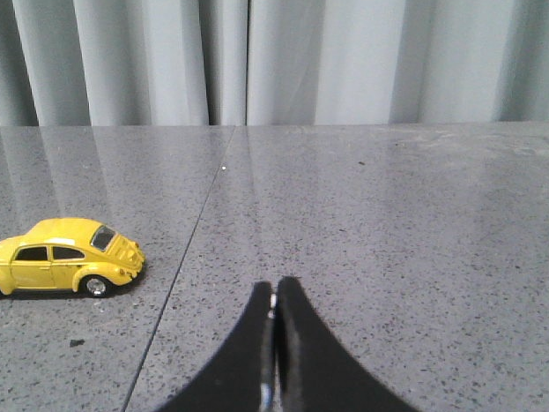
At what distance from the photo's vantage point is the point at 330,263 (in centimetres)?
31.2

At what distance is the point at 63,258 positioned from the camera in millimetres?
272

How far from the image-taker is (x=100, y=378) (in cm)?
21.9

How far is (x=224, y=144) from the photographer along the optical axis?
59.5cm

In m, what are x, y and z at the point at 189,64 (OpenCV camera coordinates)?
(-0.128, -0.213, 0.651)

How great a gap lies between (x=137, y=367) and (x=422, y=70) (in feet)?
2.02

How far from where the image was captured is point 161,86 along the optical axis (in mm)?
675

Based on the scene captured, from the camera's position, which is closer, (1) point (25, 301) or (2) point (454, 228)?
(1) point (25, 301)

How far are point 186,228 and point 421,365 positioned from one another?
214 mm

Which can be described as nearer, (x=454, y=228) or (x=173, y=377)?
(x=173, y=377)

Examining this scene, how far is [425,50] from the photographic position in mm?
661

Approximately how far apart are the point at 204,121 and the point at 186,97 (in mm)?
48

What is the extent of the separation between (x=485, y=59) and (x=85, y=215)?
1.953 feet

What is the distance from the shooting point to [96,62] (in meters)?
0.66

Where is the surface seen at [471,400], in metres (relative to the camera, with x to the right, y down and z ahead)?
(0.091, 0.089, 0.205)

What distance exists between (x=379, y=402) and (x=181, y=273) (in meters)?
0.25

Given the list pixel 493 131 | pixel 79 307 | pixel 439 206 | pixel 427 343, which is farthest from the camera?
pixel 493 131

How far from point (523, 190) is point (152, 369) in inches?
15.18

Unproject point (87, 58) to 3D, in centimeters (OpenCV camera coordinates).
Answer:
(-28.4, -22.4, 65.8)

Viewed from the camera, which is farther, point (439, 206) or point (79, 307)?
point (439, 206)

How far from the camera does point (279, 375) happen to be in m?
0.10

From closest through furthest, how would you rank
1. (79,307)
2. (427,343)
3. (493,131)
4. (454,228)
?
(427,343), (79,307), (454,228), (493,131)

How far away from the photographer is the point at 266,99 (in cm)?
67.3
